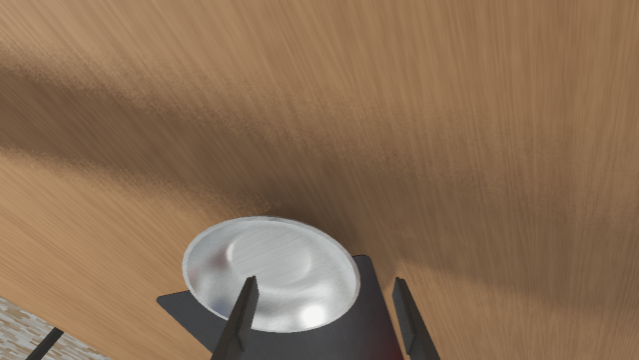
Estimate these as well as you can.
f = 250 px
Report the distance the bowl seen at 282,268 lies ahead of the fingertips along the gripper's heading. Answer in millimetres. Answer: 50mm
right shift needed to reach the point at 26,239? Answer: no
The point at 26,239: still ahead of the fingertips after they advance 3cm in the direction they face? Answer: yes
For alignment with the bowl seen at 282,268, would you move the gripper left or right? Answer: left
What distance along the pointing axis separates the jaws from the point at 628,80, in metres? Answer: 0.051m
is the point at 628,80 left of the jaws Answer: no
